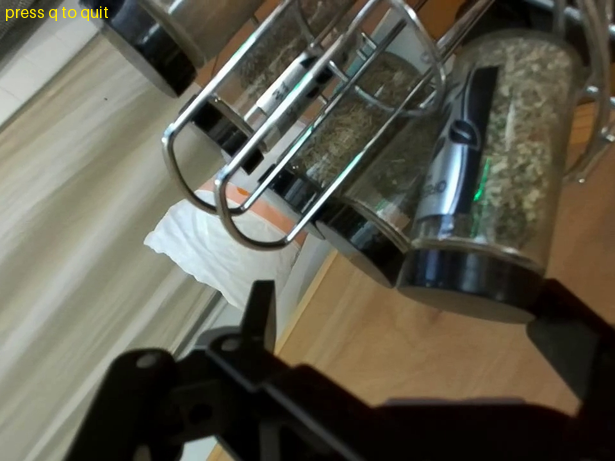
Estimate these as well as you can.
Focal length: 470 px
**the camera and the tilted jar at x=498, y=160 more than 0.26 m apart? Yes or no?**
no

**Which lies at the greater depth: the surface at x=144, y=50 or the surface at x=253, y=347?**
surface at x=144, y=50

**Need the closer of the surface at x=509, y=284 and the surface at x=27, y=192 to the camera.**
surface at x=509, y=284

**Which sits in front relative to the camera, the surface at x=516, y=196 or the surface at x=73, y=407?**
surface at x=516, y=196

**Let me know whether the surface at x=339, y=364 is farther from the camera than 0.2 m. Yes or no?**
yes

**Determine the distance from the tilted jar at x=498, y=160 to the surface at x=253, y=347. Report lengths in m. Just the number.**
0.094

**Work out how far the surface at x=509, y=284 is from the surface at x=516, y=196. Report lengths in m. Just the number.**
0.028

